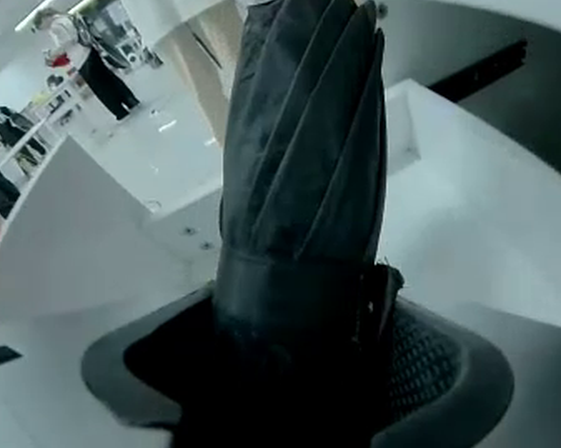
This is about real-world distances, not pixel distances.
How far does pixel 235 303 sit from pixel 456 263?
188 millimetres

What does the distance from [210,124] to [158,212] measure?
77.2cm

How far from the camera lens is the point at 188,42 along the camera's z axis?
2.003 feet

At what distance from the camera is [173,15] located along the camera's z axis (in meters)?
0.52

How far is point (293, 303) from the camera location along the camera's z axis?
0.247 ft

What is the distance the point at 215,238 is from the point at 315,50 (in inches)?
8.90

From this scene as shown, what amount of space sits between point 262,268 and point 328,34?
7.6 centimetres

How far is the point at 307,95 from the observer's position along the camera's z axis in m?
0.07

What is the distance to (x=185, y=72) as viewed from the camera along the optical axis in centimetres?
69.4

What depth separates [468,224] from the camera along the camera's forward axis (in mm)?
192

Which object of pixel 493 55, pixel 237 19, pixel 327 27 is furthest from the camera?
pixel 237 19

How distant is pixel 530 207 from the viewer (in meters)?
0.13

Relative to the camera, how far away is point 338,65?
66 millimetres

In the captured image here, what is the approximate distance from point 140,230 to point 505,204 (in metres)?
0.31

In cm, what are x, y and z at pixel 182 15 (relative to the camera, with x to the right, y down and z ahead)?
(-28.4, -55.1, 51.8)

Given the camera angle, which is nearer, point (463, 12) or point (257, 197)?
point (257, 197)

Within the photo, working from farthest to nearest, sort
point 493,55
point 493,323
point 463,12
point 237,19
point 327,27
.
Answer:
point 237,19 > point 493,55 > point 463,12 > point 493,323 > point 327,27

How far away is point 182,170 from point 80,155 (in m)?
1.20

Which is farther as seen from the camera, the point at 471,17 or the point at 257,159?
the point at 471,17

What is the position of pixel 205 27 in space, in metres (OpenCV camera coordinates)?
(-0.223, -0.537, 0.557)

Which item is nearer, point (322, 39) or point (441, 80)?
point (322, 39)

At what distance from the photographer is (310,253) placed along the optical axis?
0.245 ft

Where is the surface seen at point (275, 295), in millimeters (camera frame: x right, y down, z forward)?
(-2, 21, 75)
